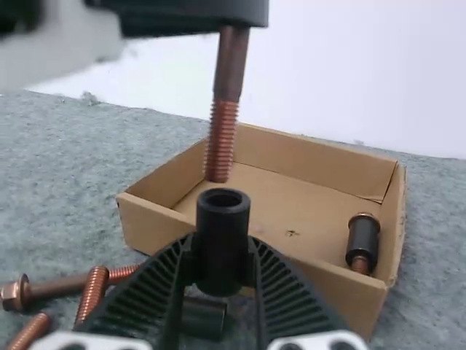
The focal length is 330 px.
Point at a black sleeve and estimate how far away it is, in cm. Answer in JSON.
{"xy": [223, 234], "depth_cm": 10.6}
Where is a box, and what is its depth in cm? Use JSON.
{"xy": [321, 277], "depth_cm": 15.1}
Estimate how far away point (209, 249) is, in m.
0.109
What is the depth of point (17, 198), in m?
0.258
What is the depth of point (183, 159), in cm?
25.0
